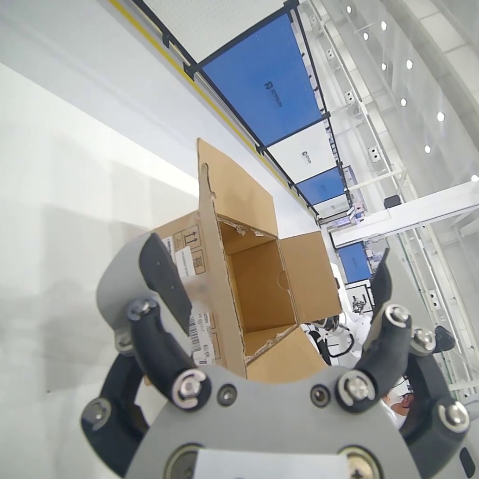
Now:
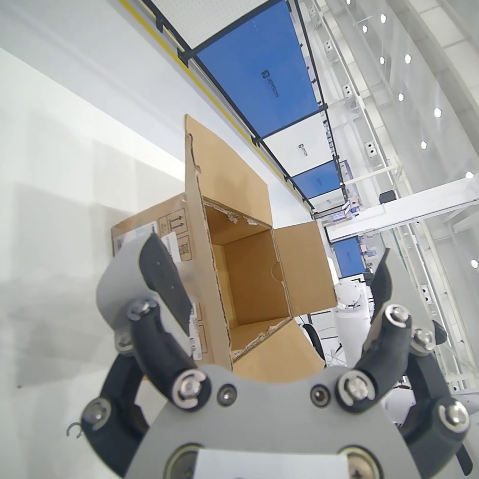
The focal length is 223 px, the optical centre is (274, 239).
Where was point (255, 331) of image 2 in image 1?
[263, 338]
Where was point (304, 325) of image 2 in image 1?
[310, 332]
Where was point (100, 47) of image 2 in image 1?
[110, 65]
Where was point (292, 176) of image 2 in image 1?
[296, 183]
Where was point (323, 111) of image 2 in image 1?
[326, 119]
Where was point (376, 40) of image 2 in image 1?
[377, 47]
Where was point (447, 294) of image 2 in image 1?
[455, 299]
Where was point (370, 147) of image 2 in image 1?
[374, 152]
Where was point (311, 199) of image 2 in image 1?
[315, 206]
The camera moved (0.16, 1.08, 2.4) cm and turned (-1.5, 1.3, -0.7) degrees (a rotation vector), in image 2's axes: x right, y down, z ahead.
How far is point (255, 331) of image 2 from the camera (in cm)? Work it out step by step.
In image 1: (263, 338)
Lens distortion: small
Without the rotation = (263, 338) rotated by (1.5, -1.3, 0.7) degrees = (257, 331)
Shift in x = 257 − 255 = 2 px, too small to triangulate
Estimated depth ≈ 42.5 cm
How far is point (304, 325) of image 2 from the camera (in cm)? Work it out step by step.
In image 1: (310, 332)
Lens distortion: small
Without the rotation = (310, 332) rotated by (1.5, -1.3, 0.7) degrees = (303, 325)
Shift in x = 303 − 304 = -1 px, too small to triangulate
Estimated depth ≈ 218.3 cm
